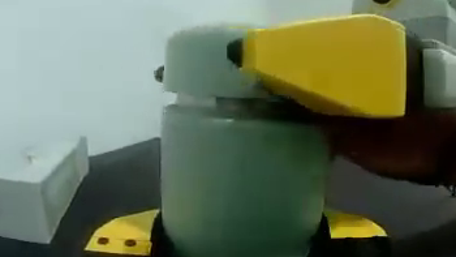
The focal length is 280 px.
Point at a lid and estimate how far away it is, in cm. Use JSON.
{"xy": [207, 65], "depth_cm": 6.9}
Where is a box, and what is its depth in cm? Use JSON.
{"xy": [38, 189], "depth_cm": 18.8}
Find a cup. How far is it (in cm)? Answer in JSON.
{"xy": [240, 222], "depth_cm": 7.0}
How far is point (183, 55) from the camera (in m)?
0.07
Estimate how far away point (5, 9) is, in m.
0.33
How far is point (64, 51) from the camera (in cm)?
47.0
